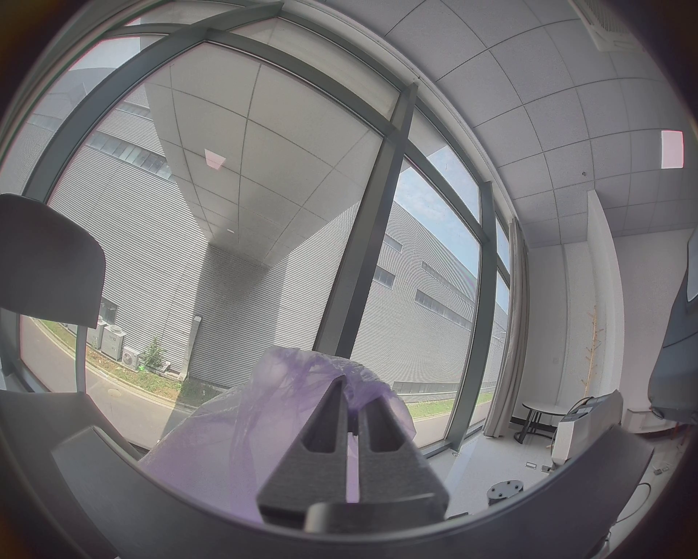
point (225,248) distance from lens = 0.59m
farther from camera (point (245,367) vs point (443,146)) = Point (443,146)
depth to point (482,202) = 1.86m
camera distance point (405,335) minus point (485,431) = -0.46m
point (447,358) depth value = 1.24m
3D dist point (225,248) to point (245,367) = 0.43m
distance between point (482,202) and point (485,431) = 2.67m
